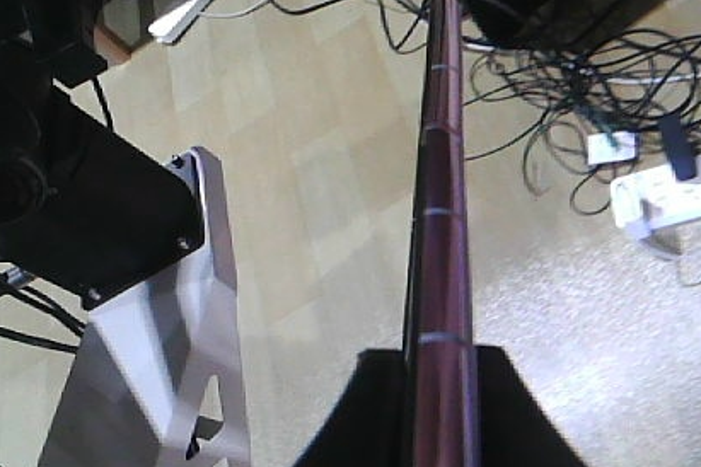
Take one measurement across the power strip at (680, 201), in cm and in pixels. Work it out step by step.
Actual size ≈ 8.7 cm
Edge pixels: (670, 166), (686, 221)
Size in the image = √((686 - 670)² + (221 - 166)²) = 57 px
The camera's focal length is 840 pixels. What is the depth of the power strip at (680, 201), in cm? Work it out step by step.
Depth = focal length × actual size / size in the image = 840 × 8.7 / 57 = 128.2 cm
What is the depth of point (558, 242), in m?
1.293
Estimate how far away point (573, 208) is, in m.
1.312
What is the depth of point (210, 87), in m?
1.812
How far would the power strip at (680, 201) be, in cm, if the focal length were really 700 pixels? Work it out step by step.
Depth = focal length × actual size / size in the image = 700 × 8.7 / 57 = 106.8 cm
